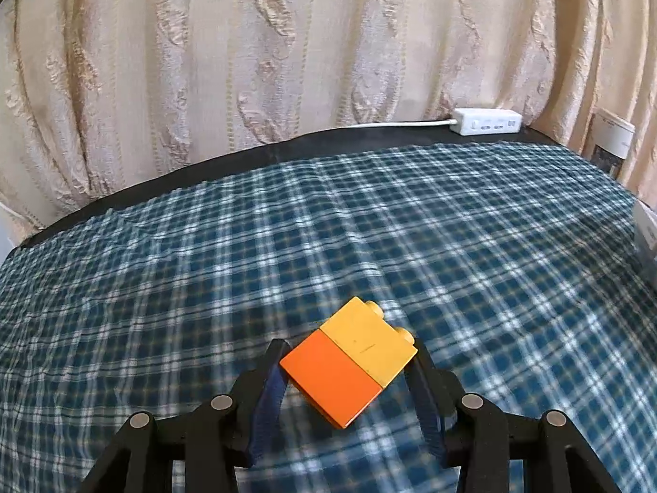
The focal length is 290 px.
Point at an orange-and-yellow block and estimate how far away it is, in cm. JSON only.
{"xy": [351, 358], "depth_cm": 9.8}
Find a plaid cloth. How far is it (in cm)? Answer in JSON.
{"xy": [499, 253], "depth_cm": 23.3}
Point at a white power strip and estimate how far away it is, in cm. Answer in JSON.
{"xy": [472, 121], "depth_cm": 44.6}
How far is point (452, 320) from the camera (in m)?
0.186
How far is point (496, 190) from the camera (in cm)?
31.4
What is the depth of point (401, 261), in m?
0.228
